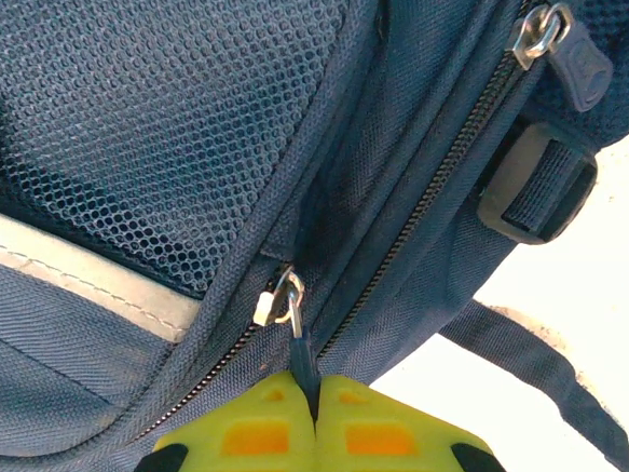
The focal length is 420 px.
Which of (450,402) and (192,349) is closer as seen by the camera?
(192,349)

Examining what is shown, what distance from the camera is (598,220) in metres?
0.200

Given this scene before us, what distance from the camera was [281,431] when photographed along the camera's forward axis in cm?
6.8

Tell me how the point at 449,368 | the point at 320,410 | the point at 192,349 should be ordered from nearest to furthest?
the point at 320,410, the point at 192,349, the point at 449,368

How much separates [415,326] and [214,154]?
95 millimetres

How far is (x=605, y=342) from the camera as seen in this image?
205mm

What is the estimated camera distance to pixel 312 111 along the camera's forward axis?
3.44 inches

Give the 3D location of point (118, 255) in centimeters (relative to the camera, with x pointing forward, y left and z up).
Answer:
(9.4, 4.4, -0.4)

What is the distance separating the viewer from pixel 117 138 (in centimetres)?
9.2

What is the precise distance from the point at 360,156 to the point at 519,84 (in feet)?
0.141

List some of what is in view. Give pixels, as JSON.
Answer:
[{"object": "metal slider ring", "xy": [285, 298]}, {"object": "plastic buckle", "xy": [537, 183]}]

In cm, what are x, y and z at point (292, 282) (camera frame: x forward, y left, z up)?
(9.7, 0.5, -1.1)

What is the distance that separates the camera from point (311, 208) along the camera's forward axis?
4.18 inches

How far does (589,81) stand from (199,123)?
0.335 ft

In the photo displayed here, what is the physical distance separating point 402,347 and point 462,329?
6.9 centimetres

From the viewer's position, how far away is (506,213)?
5.17 inches

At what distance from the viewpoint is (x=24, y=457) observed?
0.120 metres
